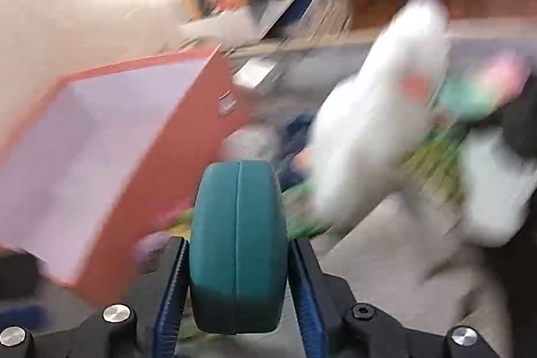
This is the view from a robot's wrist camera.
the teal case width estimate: 3 cm
